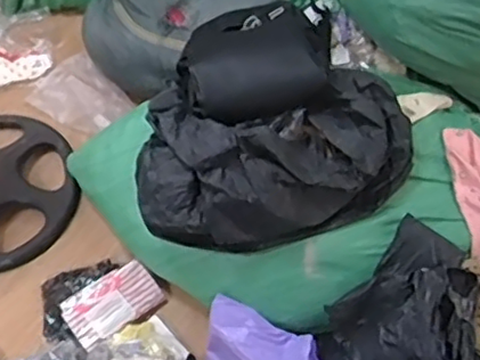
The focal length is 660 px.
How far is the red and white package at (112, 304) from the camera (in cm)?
165.6
